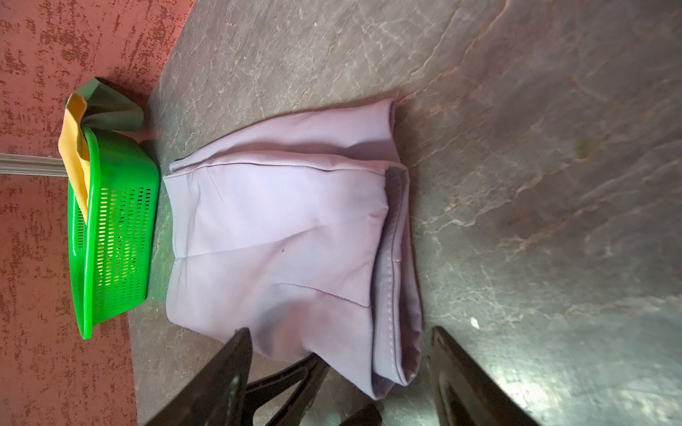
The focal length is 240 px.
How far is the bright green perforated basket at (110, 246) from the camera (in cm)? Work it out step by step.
Actual size ≈ 33.9 cm
Edges: (98, 323), (119, 134)
Size in the image = √((119 − 98)² + (323 − 134)²) = 190 px
Distance from the camera = focal length × actual size / size in the image = 240 × 33.9 / 190 = 42.8 cm
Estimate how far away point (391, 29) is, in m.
0.165
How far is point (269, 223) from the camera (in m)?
0.220
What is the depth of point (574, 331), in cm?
11.3
